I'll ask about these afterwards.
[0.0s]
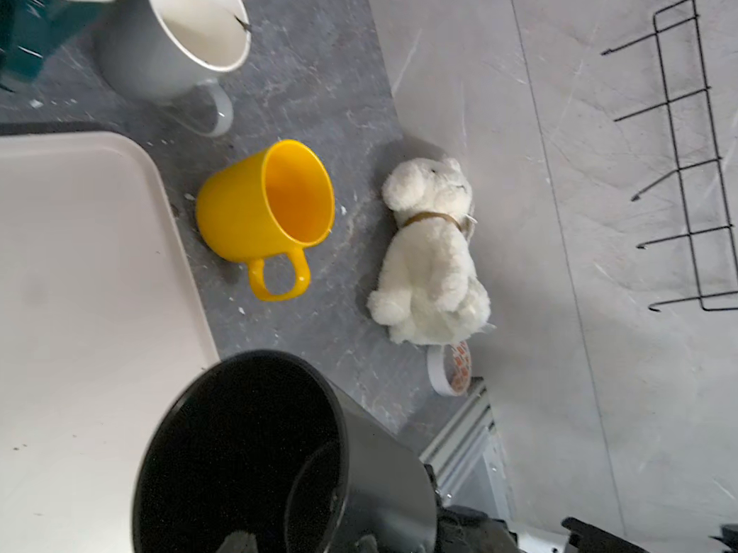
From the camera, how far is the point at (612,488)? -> around 729 mm
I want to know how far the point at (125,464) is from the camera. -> around 337 mm
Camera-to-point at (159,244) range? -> around 382 mm
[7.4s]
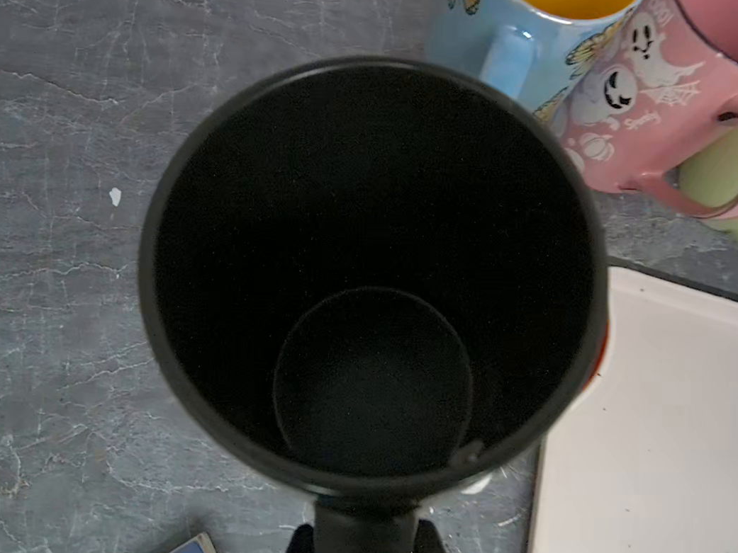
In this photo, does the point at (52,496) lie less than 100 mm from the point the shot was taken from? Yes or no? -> no
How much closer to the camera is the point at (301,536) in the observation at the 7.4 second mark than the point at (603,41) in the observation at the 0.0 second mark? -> 505 mm
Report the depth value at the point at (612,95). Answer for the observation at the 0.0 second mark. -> around 604 mm
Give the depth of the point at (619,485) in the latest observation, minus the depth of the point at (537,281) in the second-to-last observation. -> -451 mm
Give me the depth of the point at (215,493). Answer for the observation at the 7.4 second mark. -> around 239 mm
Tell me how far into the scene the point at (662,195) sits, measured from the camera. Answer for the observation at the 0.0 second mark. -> around 601 mm
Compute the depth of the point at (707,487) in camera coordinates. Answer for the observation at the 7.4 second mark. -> around 267 mm
